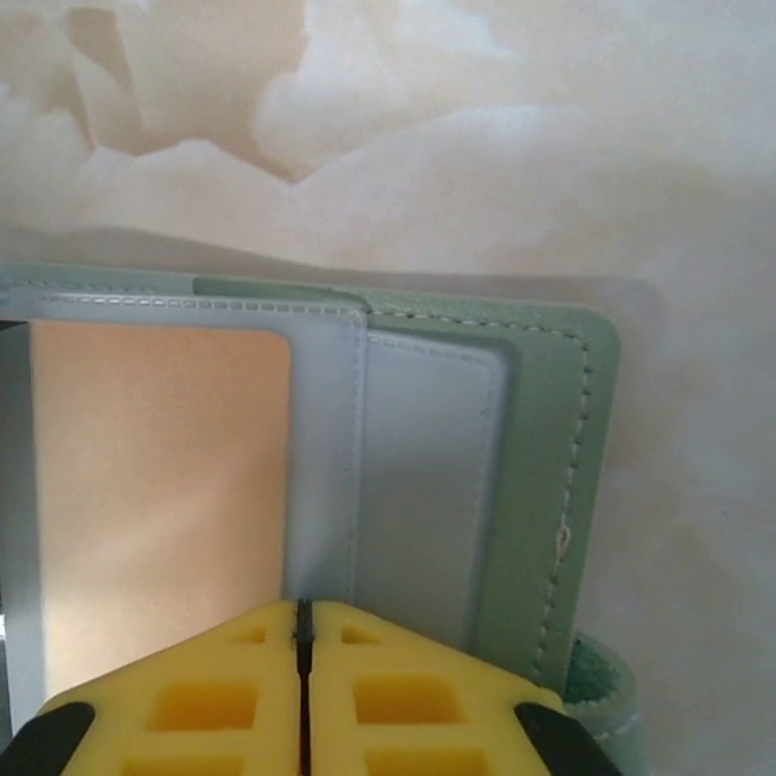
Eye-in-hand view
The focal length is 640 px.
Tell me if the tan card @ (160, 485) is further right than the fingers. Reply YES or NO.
NO.
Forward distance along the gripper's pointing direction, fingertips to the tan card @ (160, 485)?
1.0 centimeters.
